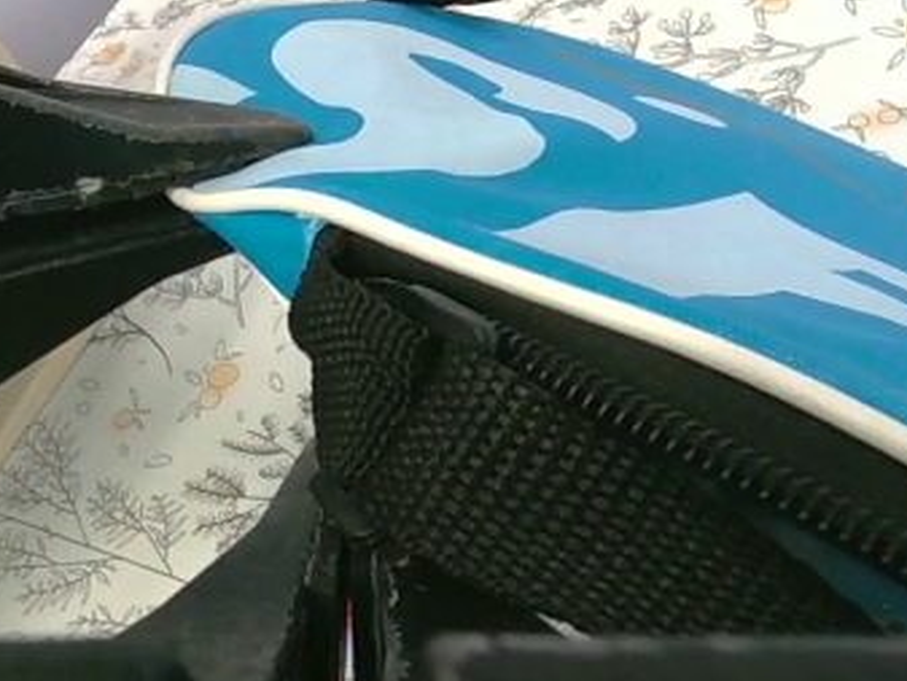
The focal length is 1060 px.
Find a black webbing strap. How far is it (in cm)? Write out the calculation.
Location: (456, 464)
Edge pixels: (313, 380), (867, 623)
Apparent span = sqrt((867 - 313)^2 + (623 - 380)^2) = 605 px
True span ≈ 5.9 cm
Distance = focal length * true span / apparent span = 1060 * 5.9 / 605 = 10.3 cm
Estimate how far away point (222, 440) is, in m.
0.371
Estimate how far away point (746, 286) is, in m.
0.133
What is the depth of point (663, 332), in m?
0.110
